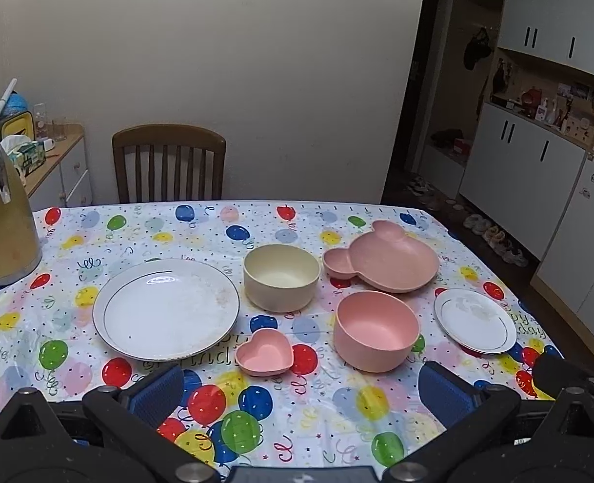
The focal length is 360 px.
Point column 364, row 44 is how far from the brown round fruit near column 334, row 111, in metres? The camera can't see the brown round fruit from here.
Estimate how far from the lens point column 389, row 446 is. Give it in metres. Roughly 0.349 metres.
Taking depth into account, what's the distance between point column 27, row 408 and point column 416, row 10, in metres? My estimate is 1.664 metres.
